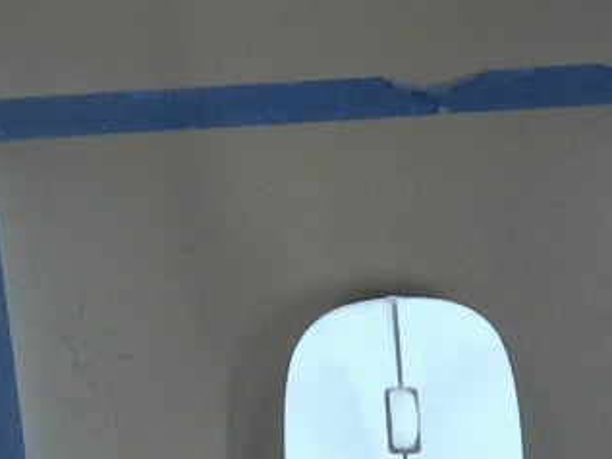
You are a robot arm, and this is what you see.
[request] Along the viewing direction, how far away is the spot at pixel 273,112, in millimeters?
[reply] approx. 222 millimeters
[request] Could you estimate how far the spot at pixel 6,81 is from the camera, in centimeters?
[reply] approx. 22 centimeters
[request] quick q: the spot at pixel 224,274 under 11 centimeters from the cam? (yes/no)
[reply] no
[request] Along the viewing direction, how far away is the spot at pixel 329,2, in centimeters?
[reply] approx. 22 centimeters
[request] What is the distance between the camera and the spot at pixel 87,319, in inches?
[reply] approx. 9 inches
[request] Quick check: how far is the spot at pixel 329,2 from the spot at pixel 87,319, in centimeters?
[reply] approx. 10 centimeters
